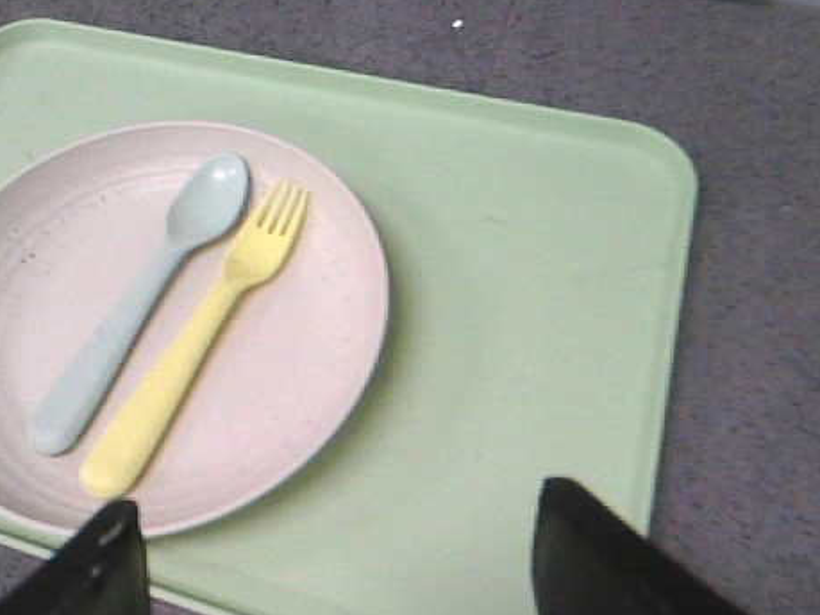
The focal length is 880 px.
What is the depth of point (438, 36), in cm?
46.7
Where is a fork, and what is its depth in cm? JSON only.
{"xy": [131, 440], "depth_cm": 34.6}
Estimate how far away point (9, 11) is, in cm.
50.5
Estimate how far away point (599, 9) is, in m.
0.468
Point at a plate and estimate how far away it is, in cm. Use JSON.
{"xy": [43, 258], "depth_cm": 40.4}
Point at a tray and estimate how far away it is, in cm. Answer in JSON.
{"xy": [533, 226], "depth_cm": 39.5}
